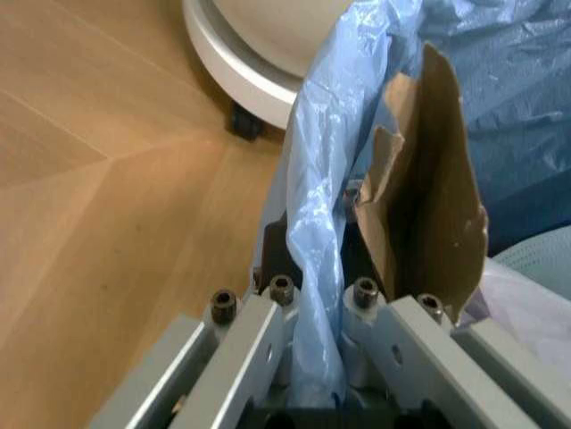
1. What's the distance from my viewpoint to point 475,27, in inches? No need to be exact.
about 5in
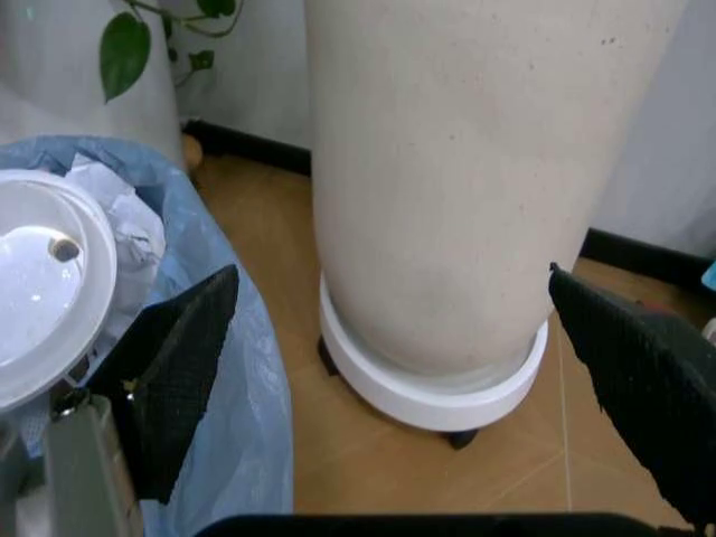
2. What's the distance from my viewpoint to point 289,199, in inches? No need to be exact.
about 38in
